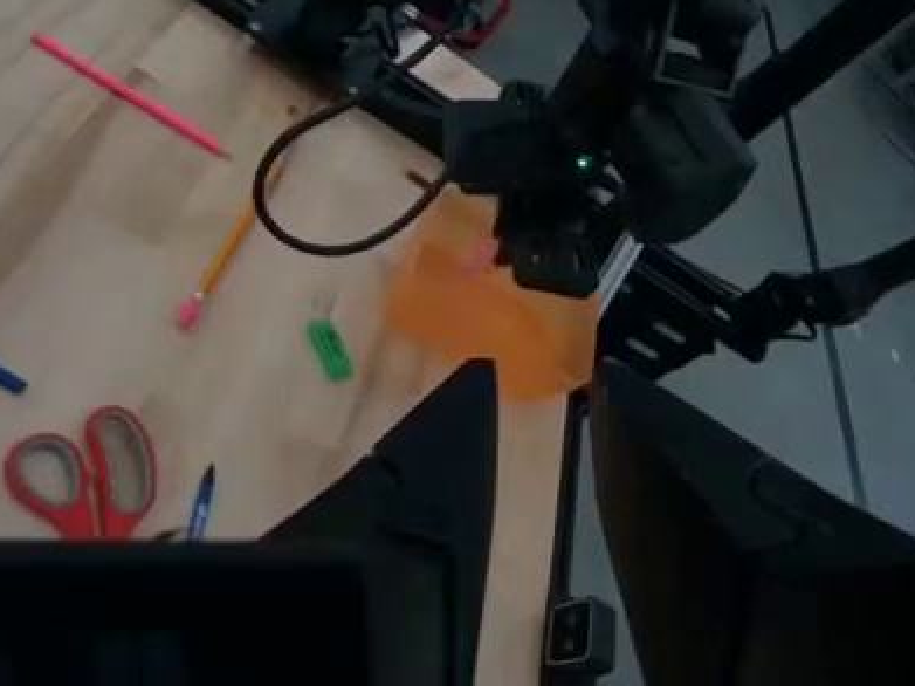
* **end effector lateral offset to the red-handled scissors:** 24.0 cm to the left
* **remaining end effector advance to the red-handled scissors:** 26.8 cm
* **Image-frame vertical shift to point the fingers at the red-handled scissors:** down
